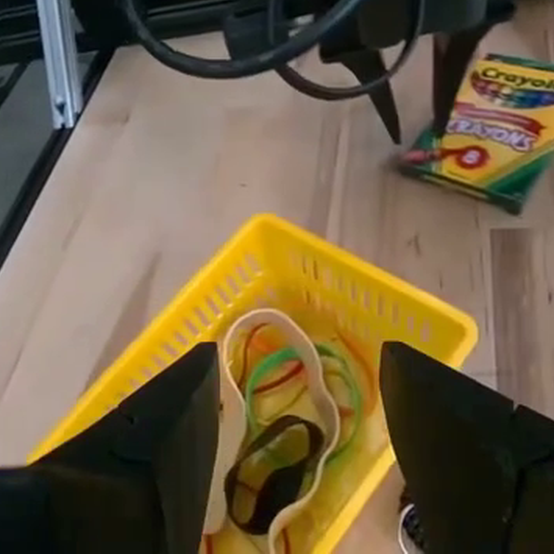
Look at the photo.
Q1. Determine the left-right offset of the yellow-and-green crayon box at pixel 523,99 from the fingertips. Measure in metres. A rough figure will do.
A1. 0.14 m right

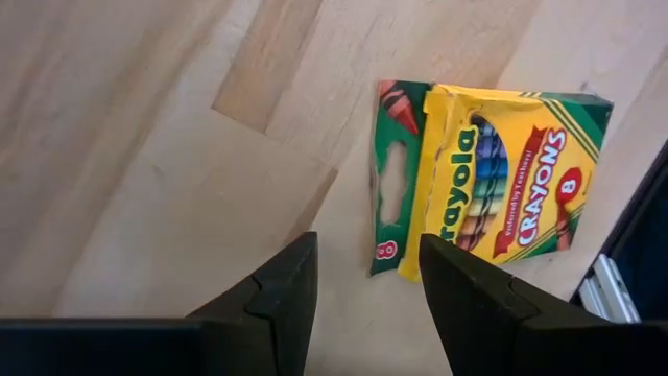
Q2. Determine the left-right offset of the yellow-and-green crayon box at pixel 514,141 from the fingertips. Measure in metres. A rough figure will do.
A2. 0.06 m right

